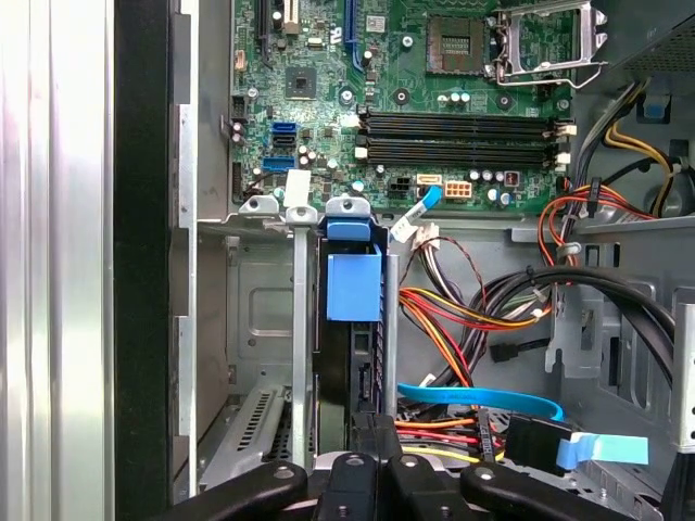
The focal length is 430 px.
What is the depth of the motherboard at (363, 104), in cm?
31.1
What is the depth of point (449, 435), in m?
0.175
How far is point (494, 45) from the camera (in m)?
0.311
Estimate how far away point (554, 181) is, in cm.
31.7
